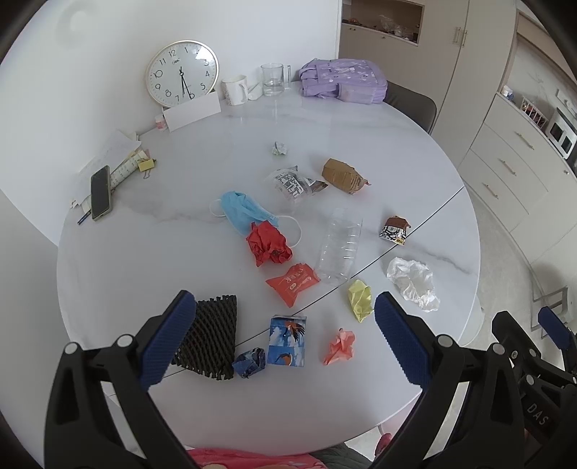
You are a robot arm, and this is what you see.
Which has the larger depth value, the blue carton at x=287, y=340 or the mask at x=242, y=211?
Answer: mask
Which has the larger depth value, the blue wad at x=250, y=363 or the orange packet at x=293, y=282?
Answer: orange packet
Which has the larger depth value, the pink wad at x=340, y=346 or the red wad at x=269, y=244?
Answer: red wad
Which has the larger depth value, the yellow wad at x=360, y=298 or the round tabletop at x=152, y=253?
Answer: round tabletop
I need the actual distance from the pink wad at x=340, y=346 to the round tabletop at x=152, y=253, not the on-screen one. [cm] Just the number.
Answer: 38.1
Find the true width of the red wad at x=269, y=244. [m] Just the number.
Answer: 0.060
